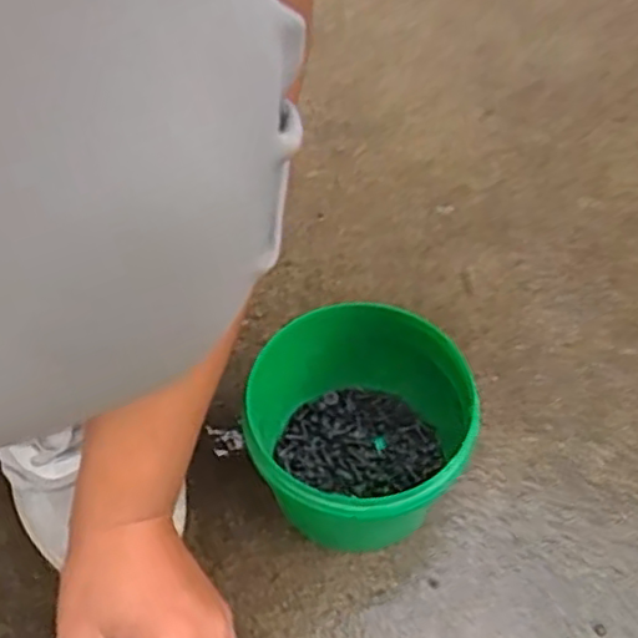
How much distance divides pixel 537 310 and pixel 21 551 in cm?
40.1

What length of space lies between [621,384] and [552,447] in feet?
0.24

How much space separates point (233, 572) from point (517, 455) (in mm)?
208

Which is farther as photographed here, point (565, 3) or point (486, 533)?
point (565, 3)

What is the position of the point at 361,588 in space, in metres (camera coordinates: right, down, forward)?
(0.027, 0.171, 0.486)

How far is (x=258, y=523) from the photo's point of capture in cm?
51.2

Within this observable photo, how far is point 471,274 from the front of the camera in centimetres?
62.5

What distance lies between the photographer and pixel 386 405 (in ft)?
1.79

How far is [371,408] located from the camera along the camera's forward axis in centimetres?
54.3

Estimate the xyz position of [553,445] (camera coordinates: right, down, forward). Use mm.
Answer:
(165, 90, 546)

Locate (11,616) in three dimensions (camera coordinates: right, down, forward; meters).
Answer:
(-0.188, 0.184, 0.481)

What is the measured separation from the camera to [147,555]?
40.2 centimetres

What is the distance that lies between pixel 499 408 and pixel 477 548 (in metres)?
0.10

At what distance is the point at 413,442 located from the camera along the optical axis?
52.7cm

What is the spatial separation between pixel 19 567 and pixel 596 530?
1.222ft

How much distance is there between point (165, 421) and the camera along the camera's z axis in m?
0.41

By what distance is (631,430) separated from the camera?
0.55 m

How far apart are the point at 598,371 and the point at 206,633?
0.34m

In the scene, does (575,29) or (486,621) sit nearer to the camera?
(486,621)

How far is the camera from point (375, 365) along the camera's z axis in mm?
502

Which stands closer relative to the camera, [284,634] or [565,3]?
[284,634]
